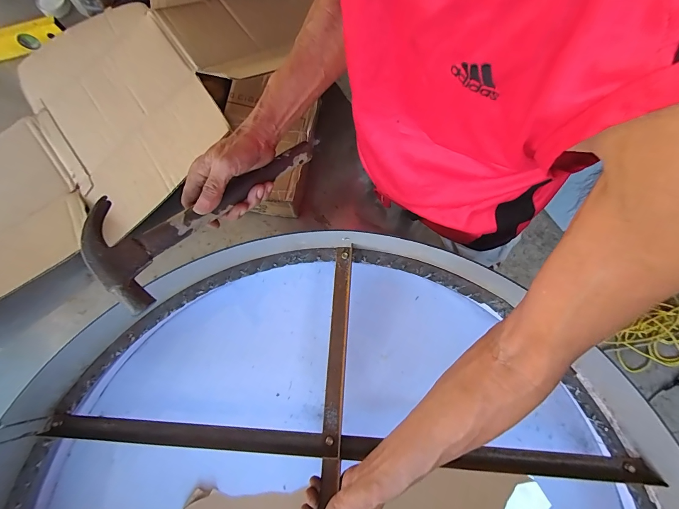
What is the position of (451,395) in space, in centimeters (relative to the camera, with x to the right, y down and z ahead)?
(11.8, 14.8, 34.0)

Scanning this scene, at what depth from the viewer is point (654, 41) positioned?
0.426 feet

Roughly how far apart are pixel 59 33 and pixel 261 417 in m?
0.966

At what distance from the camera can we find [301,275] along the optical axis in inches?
23.29

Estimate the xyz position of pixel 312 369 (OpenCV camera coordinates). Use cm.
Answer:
(-4.6, 19.6, 55.0)

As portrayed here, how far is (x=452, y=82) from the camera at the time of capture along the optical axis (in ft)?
0.724

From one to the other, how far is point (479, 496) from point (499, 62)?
2.499ft

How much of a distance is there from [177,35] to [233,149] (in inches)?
17.77

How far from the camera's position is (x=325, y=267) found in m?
0.599

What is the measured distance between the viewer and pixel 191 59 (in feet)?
2.008

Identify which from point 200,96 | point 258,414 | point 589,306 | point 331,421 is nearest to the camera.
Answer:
point 589,306

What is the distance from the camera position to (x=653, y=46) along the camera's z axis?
0.130 m

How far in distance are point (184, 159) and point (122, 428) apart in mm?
443

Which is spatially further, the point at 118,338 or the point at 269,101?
the point at 118,338

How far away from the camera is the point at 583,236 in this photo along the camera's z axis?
201 mm

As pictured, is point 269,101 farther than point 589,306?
Yes

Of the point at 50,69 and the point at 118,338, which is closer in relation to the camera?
the point at 118,338

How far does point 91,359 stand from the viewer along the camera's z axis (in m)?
0.478

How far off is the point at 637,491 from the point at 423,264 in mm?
411

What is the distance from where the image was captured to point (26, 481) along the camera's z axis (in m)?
0.444

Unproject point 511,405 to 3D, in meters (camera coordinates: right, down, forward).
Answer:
(0.165, 0.145, 0.311)

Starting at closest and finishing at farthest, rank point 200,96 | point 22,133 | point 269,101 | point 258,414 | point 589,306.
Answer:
point 589,306 < point 269,101 < point 258,414 < point 200,96 < point 22,133

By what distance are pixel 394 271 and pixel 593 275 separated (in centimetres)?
38.9
